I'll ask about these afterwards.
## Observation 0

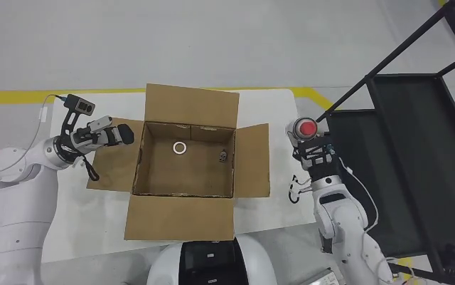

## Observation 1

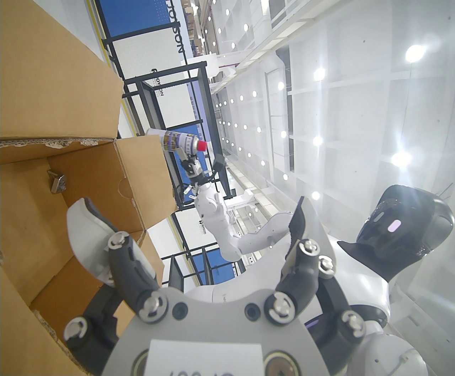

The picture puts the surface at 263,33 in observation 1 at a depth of 5.39m.
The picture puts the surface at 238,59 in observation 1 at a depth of 6.67m.
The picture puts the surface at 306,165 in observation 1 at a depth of 5.81m.
